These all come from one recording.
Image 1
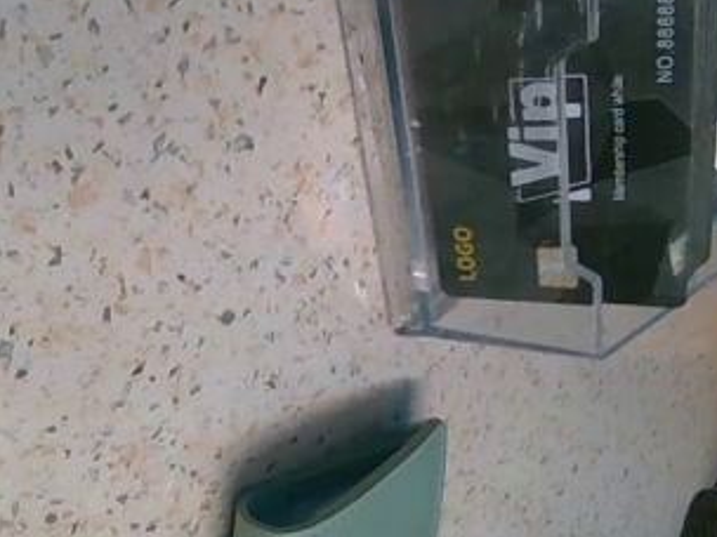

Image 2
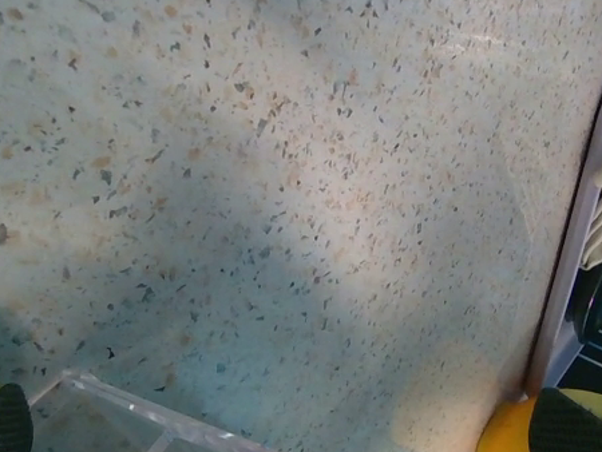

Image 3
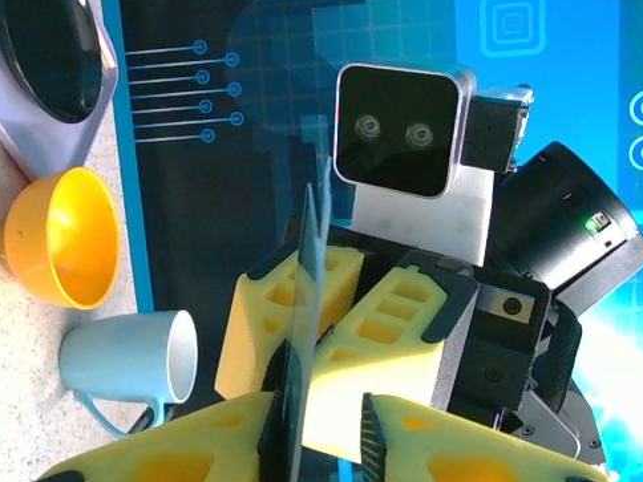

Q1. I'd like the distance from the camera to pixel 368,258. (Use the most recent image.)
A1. Approximately 0.176 m

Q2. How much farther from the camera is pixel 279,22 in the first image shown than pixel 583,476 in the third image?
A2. 0.112 m

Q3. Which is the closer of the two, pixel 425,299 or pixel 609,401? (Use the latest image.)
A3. Pixel 425,299

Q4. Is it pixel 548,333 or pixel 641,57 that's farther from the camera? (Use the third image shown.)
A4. Pixel 641,57

